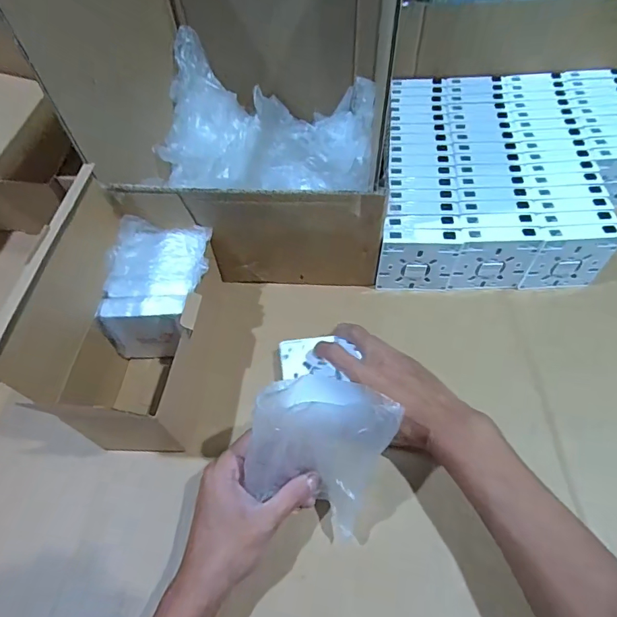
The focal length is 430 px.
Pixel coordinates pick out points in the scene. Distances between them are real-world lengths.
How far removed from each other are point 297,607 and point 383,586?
7.4cm

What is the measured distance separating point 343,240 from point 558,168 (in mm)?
283

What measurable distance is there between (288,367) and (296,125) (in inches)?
14.50

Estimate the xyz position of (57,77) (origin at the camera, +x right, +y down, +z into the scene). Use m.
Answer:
(-0.278, -0.255, 0.480)

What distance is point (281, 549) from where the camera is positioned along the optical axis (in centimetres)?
38.6

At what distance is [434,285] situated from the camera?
52.9 centimetres

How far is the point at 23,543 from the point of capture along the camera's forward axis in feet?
1.295

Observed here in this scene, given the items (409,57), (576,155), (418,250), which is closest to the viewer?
(418,250)

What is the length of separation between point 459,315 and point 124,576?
0.432 metres

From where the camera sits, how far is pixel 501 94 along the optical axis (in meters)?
0.610

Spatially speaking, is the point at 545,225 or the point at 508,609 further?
the point at 545,225

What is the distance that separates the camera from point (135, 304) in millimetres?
429

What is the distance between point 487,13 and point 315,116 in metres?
0.269

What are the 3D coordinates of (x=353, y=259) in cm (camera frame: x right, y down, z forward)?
(5.3, -5.7, 50.4)

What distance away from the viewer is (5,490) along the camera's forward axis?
0.417 meters

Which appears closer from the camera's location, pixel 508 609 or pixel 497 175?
pixel 508 609

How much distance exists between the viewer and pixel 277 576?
375 millimetres

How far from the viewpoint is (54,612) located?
0.366 m

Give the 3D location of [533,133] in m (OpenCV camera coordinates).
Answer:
(0.292, -0.227, 0.564)

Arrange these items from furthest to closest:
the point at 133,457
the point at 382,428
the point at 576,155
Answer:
1. the point at 576,155
2. the point at 133,457
3. the point at 382,428

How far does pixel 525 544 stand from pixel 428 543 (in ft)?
0.294

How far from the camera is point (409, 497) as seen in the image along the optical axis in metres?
0.402
